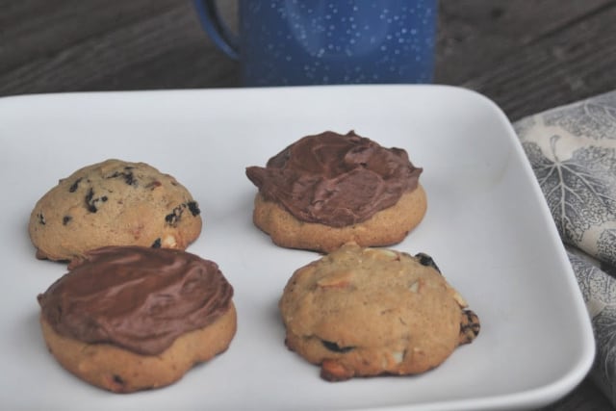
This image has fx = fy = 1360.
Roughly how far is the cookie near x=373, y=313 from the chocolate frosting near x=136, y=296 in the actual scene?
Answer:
about 0.078m
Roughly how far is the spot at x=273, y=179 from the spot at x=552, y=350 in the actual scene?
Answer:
about 0.127m
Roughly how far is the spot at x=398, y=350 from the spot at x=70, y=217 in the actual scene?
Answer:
about 0.132m
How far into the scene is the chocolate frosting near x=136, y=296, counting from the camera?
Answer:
about 0.441m
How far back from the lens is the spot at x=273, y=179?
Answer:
about 0.512m
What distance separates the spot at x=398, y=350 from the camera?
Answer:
about 0.446m
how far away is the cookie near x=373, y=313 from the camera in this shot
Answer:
about 0.448m
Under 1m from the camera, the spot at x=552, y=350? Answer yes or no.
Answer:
yes
